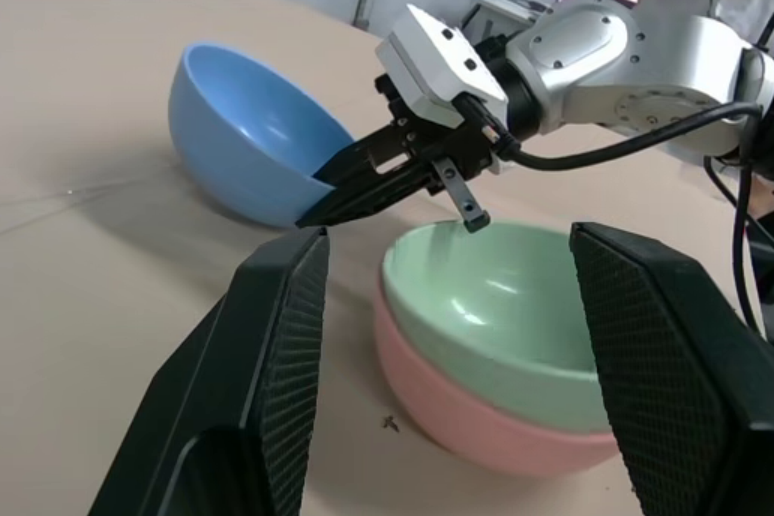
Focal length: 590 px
Q: For the quickest grab of the blue bowl at pixel (222,123), should the gripper parked at the left or right edge of the picture be used?
A: Left.
Q: The blue bowl at pixel (222,123) lands on which side, right or left, if the image is flipped top-to-bottom?
A: Left.
